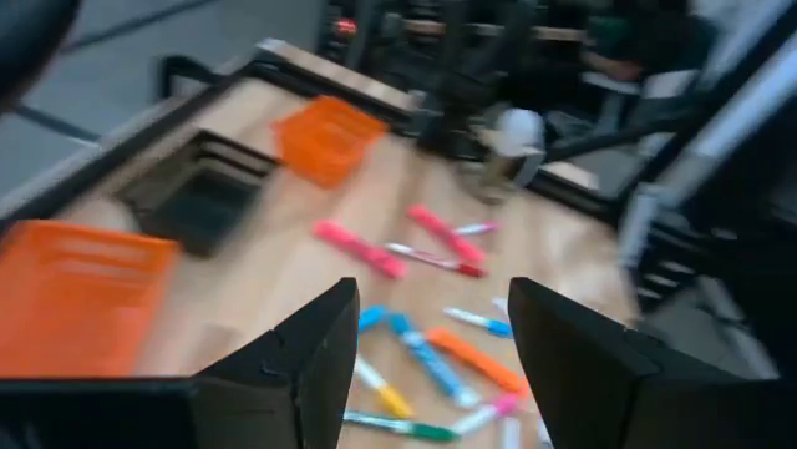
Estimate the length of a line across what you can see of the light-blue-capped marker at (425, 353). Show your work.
Physical size ≈ 12.3 cm
Edges: (390, 315), (472, 405)
Apparent size = sqrt((472 - 390)^2 + (405 - 315)^2) = 122 px
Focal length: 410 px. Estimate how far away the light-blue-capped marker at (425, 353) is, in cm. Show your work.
Distance = focal length * physical size / apparent size = 410 * 12.3 / 122 = 41.3 cm
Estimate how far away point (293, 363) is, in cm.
6.2
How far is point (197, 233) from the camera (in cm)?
38.9
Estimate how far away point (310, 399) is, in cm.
6.6
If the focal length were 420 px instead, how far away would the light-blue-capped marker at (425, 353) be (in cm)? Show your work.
Distance = focal length * physical size / apparent size = 420 * 12.3 / 122 = 42.3 cm
